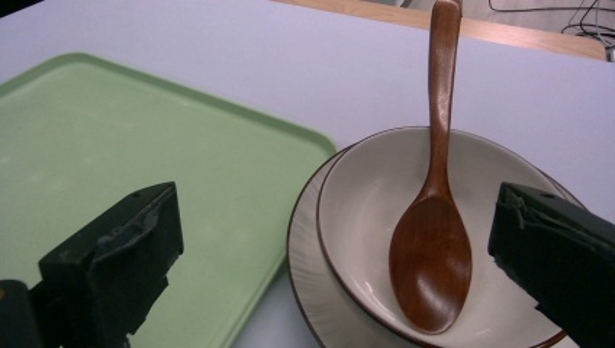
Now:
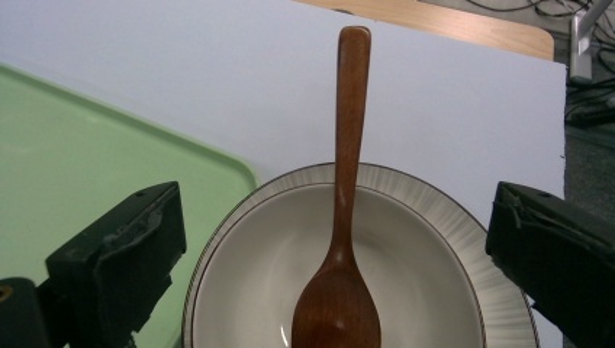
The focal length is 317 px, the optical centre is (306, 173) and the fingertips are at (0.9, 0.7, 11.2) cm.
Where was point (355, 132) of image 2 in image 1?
[448, 82]
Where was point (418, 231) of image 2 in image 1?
[510, 167]
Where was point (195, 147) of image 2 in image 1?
[276, 122]
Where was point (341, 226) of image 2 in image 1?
[438, 159]
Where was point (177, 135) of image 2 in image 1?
[261, 113]
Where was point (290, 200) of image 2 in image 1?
[389, 139]
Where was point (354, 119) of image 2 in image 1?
[446, 71]
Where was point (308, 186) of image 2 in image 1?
[405, 126]
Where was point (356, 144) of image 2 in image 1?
[448, 92]
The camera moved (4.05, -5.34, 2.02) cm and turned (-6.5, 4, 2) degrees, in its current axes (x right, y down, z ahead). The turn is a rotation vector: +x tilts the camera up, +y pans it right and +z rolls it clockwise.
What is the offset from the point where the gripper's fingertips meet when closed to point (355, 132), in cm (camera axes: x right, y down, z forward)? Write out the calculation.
Match in image 1: (448, 82)
Lens distortion: small
Corrected for the turn = (448, 82) rotated by (6.5, -4, -2) degrees = (423, 40)
Disparity in y = 40 - 132 = -92 px
Pixels from centre = 40 - 173 = -133 px
Depth = (focal length · move down - pixels from centre · move ahead) / disparity = (317 · (-5.34) - (-133) · 2.02) / (-92) = (-1692.78 - (-268.66)) / (-92) = -1424.12 / (-92) = 15.5 cm
Right of the camera = (x - centre x) · depth / focal length = (355 - 306) · 15.5 / 317 = 2.4 cm
Down from the camera = (y - centre y) · depth / focal length = (132 - 173) · 15.5 / 317 = -2.0 cm
Offset = (right, down, depth) - fingertips = (2.4, -2.0, 15.5) - (0.9, 0.7, 11.2) = (1.5, -2.7, 4.3) cm
Between the fingers? no
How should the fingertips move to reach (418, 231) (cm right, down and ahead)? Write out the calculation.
Match in image 1: (510, 167)
Lens distortion: small
Corrected for the turn = (510, 167) rotated by (6.5, -4, -2) degrees = (481, 125)
Disparity in y = 125 - 231 = -106 px
Pixels from centre = 125 - 173 = -48 px
Depth = (focal length · move down - pixels from centre · move ahead) / disparity = (317 · (-5.34) - (-48) · 2.02) / (-106) = (-1692.78 - (-96.96)) / (-106) = -1595.82 / (-106) = 15.1 cm
Right of the camera = (x - centre x) · depth / focal length = (418 - 306) · 15.1 / 317 = 5.3 cm
Down from the camera = (y - centre y) · depth / focal length = (231 - 173) · 15.1 / 317 = 2.8 cm
Offset = (right, down, depth) - fingertips = (5.3, 2.8, 15.1) - (0.9, 0.7, 11.2) = (4.4, 2.1, 3.9) cm
Between the fingers? no
